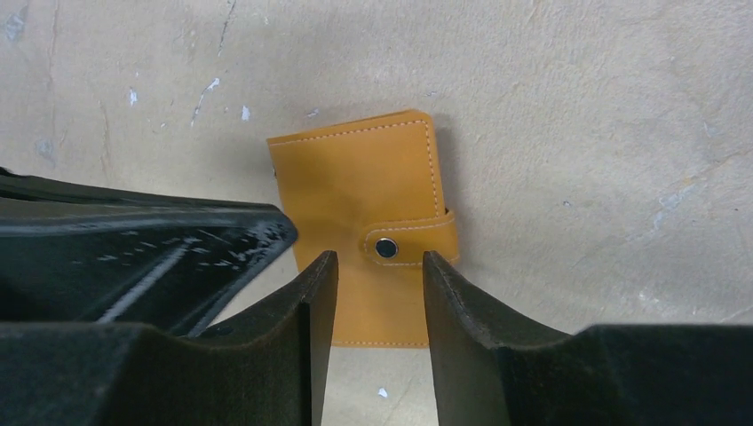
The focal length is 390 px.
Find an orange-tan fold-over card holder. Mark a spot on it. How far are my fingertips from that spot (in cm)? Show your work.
Where the fingertips would meet: at (379, 258), depth ≈ 15.0 cm
Orange-tan fold-over card holder: at (359, 181), depth ≈ 16.1 cm
Ahead = object depth - fingertip depth = 16.1 - 15.0 = 1.1 cm
Right of the fingertips ≈ -0.9 cm
Down from the fingertips ≈ -3.1 cm
Distance = √(ahead² + right² + down²) = √(1.1² + (-0.9)² + (-3.1)²) = 3.4 cm
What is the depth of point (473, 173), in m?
0.164
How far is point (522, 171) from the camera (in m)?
0.158
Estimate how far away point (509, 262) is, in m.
0.170
